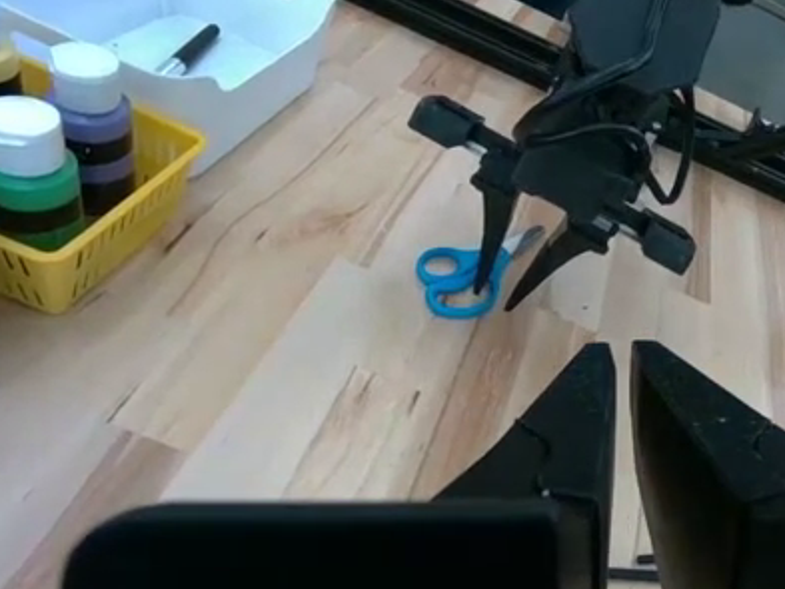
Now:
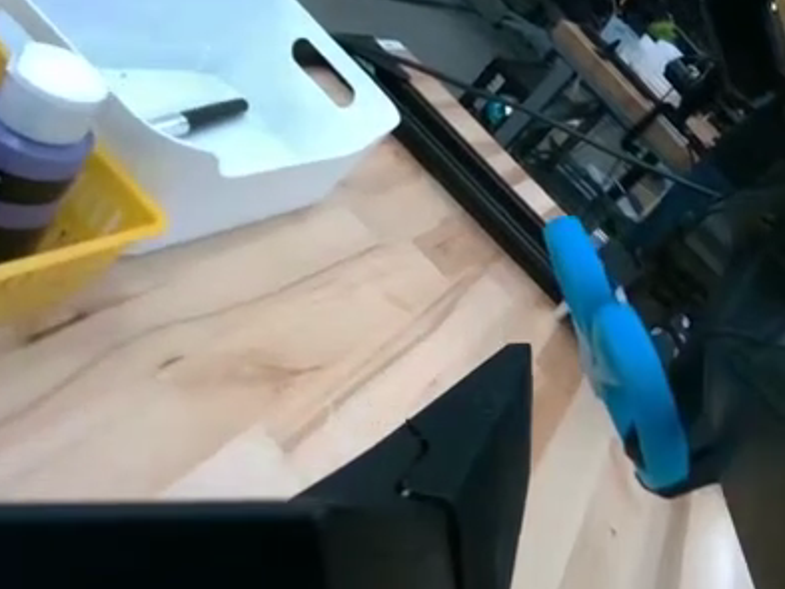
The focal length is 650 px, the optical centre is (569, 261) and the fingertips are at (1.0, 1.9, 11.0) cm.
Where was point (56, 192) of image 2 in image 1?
[127, 145]
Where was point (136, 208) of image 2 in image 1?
[181, 137]
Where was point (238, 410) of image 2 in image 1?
[320, 251]
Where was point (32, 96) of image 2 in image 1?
[76, 84]
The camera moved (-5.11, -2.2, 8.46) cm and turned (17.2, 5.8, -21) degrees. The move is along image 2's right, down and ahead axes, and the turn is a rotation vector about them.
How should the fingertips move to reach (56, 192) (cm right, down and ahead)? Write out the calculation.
Same point in image 1: (127, 145)
Lens distortion: small
Corrected for the turn = (127, 145) rotated by (-17.2, -5.8, 21) degrees = (88, 169)
Parallax in x = 88 - 56 = 32 px
Pixels from centre = 88 - 569 = -481 px
Depth = (focal length * move right - pixels from centre * move ahead) / parallax = (650 * (-5.11) - (-481) * 8.46) / 32 = (-3321.5 - (-4069.26)) / 32 = 747.76 / 32 = 23.4 cm
Right of the camera ~ -18.7 cm
Down from the camera ~ -2.5 cm
Offset = (right, down, depth) - fingertips = (-18.7, -2.5, 23.4) - (1.0, 1.9, 11.0) = (-19.7, -4.4, 12.4) cm
Between the fingers? no
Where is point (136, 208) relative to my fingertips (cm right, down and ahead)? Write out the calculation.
Same point in image 1: (181, 137)
Lens distortion: small, but there's too little parallax to triangulate reliably
Depth by eye ~ 26.0 cm
Right of the camera ~ -17.5 cm
Down from the camera ~ -2.2 cm
Offset = (right, down, depth) - fingertips = (-17.5, -2.2, 26.0) - (1.0, 1.9, 11.0) = (-18.5, -4.1, 15.0) cm
Between the fingers? no
